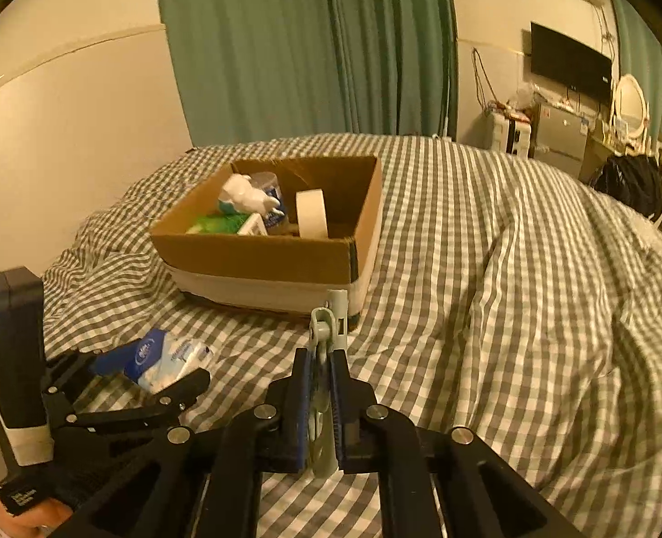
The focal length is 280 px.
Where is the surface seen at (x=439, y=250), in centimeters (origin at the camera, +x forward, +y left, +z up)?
(33.7, -13.8, 2.4)

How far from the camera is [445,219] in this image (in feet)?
1.246

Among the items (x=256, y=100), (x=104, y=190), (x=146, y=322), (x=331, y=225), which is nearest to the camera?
(x=146, y=322)

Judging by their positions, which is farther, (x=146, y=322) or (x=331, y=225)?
(x=331, y=225)

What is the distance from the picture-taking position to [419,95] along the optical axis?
6.131 ft

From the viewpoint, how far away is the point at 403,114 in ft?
6.604

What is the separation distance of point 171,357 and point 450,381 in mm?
223

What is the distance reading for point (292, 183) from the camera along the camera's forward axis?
0.376 meters

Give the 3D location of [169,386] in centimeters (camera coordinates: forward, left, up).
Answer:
(15.0, 10.6, -7.6)

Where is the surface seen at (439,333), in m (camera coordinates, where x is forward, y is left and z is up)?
(0.260, -0.109, -0.063)

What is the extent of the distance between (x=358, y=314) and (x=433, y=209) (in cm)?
23.0

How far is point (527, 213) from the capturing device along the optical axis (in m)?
0.346

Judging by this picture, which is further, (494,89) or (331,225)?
(494,89)

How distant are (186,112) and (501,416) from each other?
110.1 centimetres

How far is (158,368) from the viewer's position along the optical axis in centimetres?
16.1

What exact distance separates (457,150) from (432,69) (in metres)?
1.788

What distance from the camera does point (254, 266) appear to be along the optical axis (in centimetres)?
23.4

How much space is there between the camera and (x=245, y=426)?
63 mm

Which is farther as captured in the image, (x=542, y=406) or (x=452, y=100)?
(x=452, y=100)

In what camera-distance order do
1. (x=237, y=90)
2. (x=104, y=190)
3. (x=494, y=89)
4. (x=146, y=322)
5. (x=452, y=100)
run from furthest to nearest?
(x=452, y=100) → (x=494, y=89) → (x=237, y=90) → (x=104, y=190) → (x=146, y=322)

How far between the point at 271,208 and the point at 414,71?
2.193 m

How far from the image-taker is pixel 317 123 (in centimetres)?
171.2

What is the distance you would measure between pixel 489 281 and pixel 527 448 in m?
0.171
